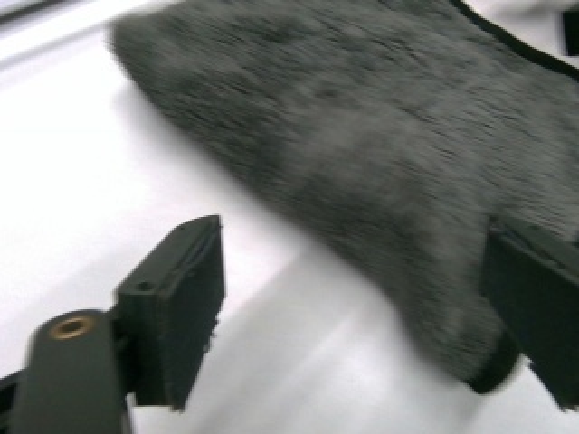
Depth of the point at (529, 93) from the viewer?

About 18.3 cm

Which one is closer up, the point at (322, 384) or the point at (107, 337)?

The point at (107, 337)

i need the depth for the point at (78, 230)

About 15.1 cm

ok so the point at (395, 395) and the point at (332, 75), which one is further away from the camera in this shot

The point at (332, 75)

